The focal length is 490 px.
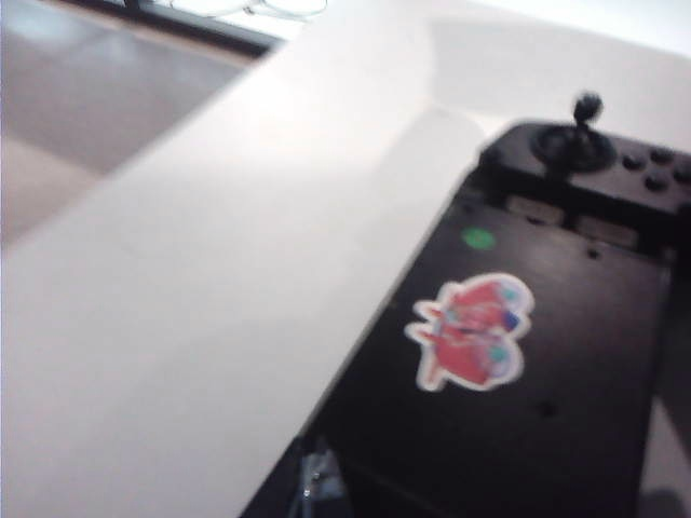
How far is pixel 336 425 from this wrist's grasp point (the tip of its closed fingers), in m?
0.032

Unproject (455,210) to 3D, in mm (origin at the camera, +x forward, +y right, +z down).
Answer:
(185, 38, -19)

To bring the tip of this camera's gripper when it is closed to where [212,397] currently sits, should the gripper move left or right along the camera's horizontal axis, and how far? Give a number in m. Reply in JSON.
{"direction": "left", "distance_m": 0.037}

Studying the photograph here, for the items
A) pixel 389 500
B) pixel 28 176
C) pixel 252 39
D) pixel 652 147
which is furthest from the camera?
pixel 252 39

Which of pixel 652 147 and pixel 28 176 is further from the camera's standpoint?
pixel 28 176

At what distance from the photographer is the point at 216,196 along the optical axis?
224 mm

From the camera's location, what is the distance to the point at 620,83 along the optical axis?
1.013 ft

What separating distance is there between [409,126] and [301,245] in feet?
0.342

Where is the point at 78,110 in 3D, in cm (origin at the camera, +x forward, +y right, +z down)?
(145.8, -81.8, -44.3)

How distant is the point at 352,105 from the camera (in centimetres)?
27.9

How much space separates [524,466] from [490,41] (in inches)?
11.82

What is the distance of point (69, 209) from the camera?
0.705 ft

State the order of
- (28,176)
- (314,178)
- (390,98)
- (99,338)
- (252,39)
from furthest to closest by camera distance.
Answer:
(252,39), (28,176), (390,98), (314,178), (99,338)

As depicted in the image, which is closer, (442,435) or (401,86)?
(442,435)

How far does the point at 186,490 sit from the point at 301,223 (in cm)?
11.3

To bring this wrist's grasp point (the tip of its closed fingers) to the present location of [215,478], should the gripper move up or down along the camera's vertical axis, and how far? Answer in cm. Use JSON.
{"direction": "down", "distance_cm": 2.6}

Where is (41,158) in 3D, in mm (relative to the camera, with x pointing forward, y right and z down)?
(1305, -830, -271)

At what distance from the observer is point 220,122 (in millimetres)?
263

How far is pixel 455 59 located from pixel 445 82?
3.1 cm

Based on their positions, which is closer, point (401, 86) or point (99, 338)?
point (99, 338)

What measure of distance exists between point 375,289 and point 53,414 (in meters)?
0.116

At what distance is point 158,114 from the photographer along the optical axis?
4.781ft

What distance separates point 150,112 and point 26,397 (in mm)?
1481

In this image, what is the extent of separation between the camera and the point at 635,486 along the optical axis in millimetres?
120

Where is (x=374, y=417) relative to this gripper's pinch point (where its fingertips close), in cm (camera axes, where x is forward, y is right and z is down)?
(3.3, 1.4, 0.3)

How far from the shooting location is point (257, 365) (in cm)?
16.9

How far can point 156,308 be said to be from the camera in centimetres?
18.3
